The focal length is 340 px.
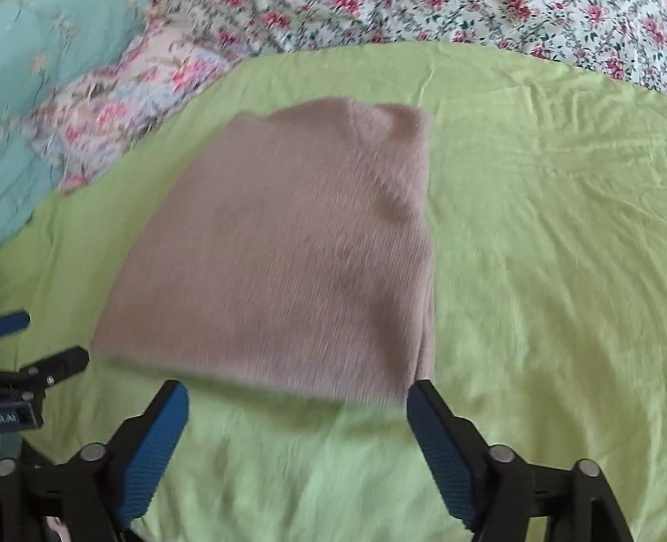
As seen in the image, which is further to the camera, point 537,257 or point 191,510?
point 537,257

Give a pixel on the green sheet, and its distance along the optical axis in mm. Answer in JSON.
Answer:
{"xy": [575, 261], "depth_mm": 210}

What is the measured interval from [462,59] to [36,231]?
0.743m

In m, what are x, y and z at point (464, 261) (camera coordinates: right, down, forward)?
(0.096, -0.008, 0.237)

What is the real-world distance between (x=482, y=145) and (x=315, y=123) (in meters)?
0.175

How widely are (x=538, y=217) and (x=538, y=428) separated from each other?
17.4 cm

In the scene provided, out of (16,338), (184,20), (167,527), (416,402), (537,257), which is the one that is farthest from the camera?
(184,20)

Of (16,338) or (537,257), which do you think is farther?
(16,338)

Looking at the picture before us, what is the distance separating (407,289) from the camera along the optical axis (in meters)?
0.169

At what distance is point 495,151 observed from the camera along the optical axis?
0.313m

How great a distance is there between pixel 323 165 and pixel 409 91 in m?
0.246

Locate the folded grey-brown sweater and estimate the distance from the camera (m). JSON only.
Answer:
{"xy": [294, 266], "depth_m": 0.193}

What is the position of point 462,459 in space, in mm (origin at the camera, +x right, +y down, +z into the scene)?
(33, 44, 69)

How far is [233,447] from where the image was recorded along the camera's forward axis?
0.564 ft

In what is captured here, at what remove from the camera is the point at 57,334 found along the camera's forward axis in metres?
0.269

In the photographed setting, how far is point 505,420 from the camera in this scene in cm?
16.0

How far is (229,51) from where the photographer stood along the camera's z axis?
60.8 cm

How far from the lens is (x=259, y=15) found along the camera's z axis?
51.1 centimetres

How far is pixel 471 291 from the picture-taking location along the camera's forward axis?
220 mm
